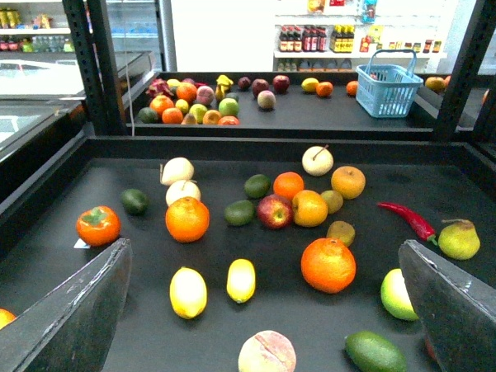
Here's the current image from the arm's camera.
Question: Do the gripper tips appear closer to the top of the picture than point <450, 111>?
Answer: no

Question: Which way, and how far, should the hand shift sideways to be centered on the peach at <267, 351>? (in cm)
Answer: 3.6 cm to the right

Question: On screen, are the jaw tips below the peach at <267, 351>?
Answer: no

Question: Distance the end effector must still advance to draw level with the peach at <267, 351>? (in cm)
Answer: 19.8 cm

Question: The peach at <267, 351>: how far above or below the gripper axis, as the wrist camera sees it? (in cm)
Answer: 37.0 cm down

